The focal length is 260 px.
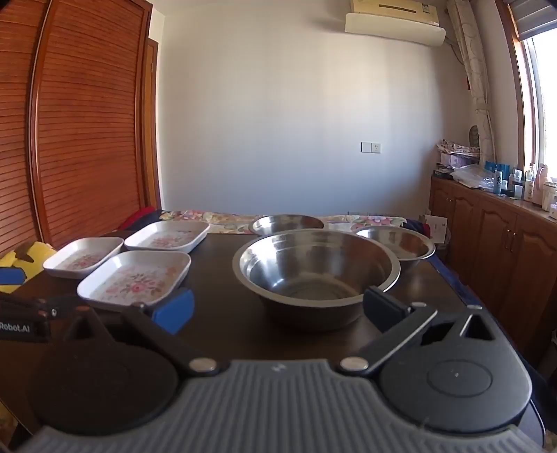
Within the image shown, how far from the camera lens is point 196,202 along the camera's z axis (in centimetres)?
236.7

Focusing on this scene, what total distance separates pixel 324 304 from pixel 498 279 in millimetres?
1471

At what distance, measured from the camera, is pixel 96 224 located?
0.967 meters

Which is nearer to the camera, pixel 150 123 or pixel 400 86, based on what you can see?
pixel 400 86

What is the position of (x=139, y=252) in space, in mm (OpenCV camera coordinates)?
(-230, 39, 376)

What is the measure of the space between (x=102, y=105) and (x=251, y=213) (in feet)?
5.252

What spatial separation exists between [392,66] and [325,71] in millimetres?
609

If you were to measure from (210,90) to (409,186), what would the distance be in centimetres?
197.6

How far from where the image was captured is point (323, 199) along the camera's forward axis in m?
2.205

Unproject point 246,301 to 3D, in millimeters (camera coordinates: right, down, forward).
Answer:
(-39, 86, 294)

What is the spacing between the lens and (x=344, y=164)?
6.868 feet

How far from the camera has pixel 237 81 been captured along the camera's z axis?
1986mm

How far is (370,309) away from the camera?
10.6 centimetres

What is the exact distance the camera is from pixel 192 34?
6.138ft

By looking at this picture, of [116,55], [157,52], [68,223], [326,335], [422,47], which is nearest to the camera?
[326,335]

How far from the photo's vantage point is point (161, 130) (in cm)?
219.4

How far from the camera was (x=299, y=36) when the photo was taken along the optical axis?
1.795m

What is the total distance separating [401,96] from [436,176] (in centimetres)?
75.3

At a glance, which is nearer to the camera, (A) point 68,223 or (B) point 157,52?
(A) point 68,223

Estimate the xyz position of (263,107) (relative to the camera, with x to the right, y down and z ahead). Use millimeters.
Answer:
(-142, -1031, 2034)

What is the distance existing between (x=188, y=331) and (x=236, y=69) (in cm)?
230.8

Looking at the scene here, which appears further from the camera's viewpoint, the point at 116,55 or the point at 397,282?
the point at 116,55

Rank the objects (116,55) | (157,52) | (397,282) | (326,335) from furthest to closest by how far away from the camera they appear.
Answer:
(157,52), (116,55), (397,282), (326,335)
